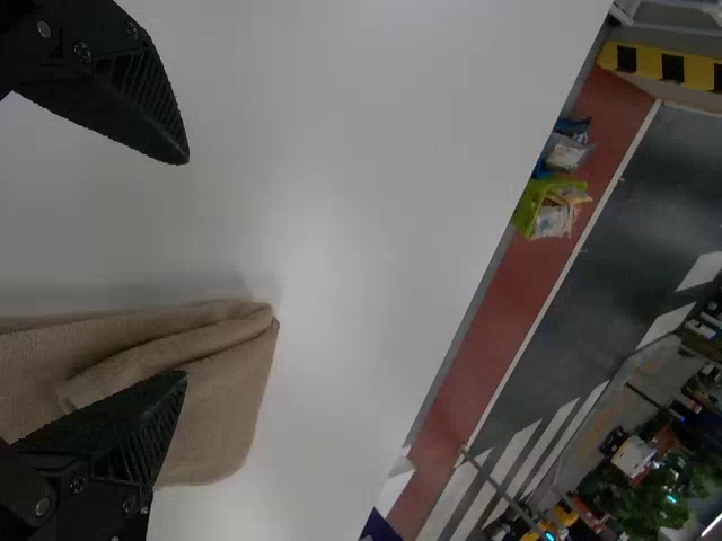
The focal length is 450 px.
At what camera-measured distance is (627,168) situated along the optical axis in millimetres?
2777

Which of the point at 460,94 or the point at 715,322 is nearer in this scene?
the point at 460,94

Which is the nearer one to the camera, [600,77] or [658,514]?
[600,77]

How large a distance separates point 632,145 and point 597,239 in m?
0.701

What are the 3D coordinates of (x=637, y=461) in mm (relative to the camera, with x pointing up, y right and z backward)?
(-3481, 4936, -7794)

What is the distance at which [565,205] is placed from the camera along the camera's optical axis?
1.915 metres

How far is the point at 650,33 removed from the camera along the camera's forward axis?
5.771ft

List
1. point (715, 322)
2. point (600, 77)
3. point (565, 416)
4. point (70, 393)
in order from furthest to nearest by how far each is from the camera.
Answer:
point (715, 322) → point (565, 416) → point (600, 77) → point (70, 393)

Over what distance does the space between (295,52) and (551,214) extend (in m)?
1.849

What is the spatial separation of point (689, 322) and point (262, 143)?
9.182m

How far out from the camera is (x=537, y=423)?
4.724m

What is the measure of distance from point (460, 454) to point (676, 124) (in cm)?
293.9

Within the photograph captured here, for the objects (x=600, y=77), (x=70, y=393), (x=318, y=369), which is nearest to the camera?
(x=70, y=393)

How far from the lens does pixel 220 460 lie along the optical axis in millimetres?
393

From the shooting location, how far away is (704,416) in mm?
6648

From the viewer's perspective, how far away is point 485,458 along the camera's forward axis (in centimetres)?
423.8

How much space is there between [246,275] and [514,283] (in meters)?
2.485

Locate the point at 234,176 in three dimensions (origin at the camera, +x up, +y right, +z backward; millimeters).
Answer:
(65, -91, -318)

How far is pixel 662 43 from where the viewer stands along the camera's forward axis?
1.733 metres

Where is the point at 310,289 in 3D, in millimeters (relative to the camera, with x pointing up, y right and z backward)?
(-22, -47, -426)

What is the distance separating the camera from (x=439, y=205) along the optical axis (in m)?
0.474

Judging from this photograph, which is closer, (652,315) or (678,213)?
(678,213)

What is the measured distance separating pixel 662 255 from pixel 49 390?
5184 mm
